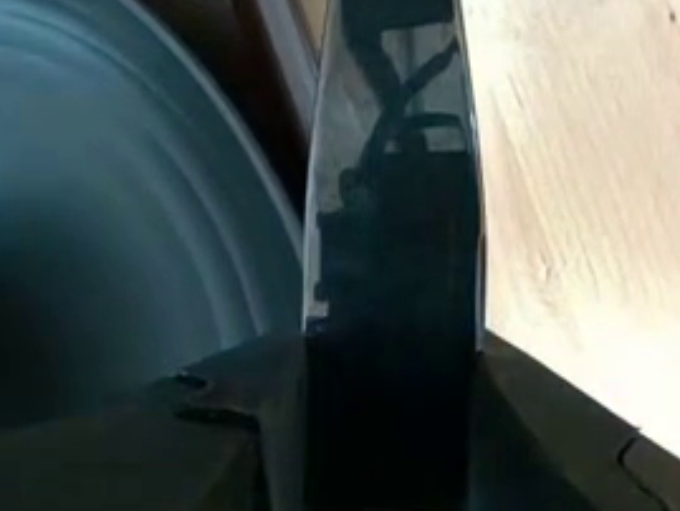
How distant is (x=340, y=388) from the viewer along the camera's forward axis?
89mm

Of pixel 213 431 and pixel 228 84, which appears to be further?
pixel 228 84

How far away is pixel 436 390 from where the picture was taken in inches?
3.49

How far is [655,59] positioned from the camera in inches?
6.49

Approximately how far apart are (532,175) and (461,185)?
9.3cm

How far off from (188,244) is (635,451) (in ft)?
0.43

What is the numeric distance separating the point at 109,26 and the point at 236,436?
13.8 cm

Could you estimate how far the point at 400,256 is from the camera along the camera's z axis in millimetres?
87

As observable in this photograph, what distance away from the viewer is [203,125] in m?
0.17

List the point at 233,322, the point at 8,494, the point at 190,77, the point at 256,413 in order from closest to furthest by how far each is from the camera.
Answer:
the point at 8,494 → the point at 256,413 → the point at 190,77 → the point at 233,322

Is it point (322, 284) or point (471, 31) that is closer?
point (322, 284)

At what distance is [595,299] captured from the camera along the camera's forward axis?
0.17 metres

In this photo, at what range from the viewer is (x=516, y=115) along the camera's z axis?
0.17m

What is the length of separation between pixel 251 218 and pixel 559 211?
0.07m

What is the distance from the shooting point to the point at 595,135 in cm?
17.0

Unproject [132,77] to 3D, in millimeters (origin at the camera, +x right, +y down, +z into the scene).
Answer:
(-48, -41, 183)

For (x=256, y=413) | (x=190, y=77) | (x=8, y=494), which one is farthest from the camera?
(x=190, y=77)

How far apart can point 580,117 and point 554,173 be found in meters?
0.01

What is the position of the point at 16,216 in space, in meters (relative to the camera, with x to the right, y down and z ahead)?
(-0.084, -0.010, 0.205)

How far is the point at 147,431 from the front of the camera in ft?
0.21

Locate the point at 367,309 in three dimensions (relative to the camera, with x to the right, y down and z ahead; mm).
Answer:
(3, 6, 88)
